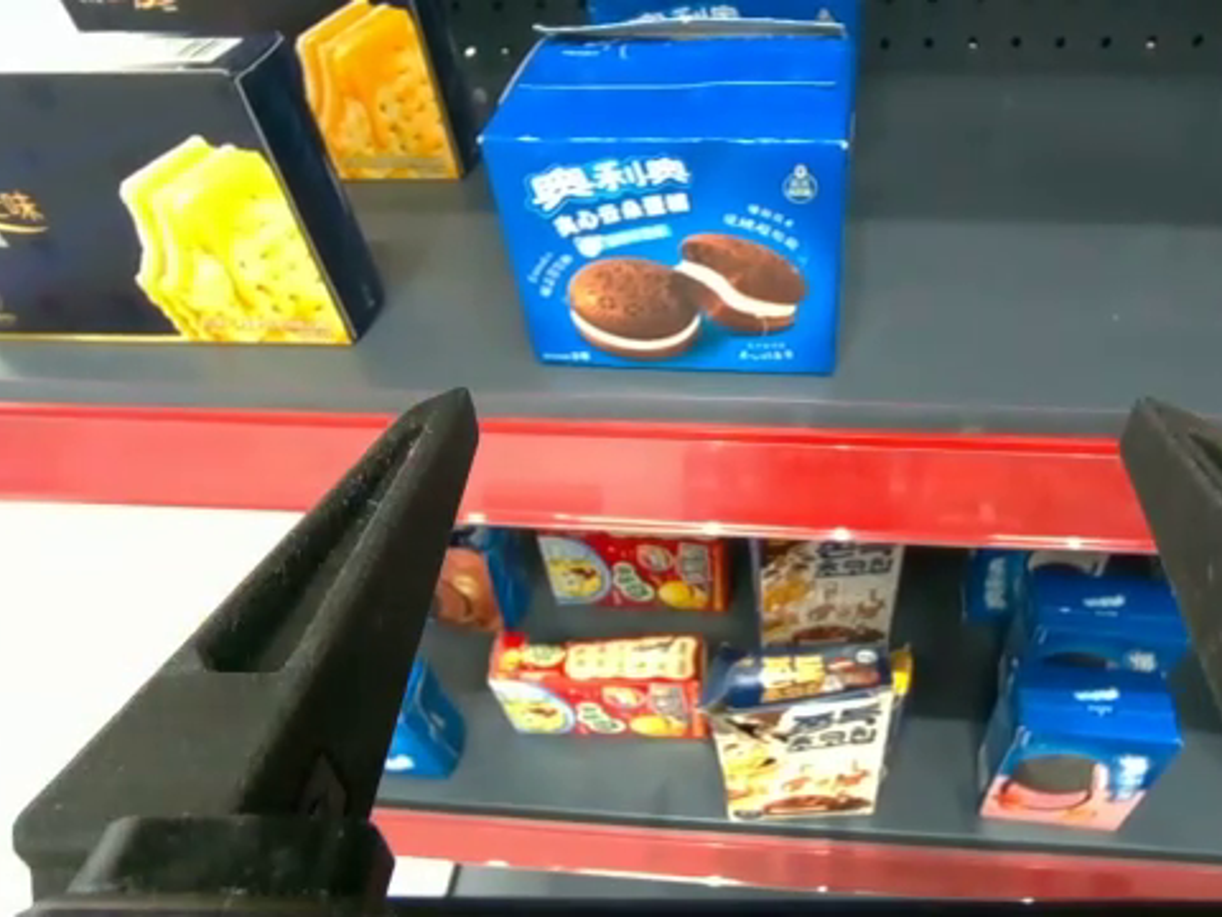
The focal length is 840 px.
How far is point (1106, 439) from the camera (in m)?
0.252
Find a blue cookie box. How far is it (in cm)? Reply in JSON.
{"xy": [686, 123], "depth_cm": 22.3}
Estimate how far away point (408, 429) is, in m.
0.112
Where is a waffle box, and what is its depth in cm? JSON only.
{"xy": [136, 217], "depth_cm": 26.3}
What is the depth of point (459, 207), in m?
0.351
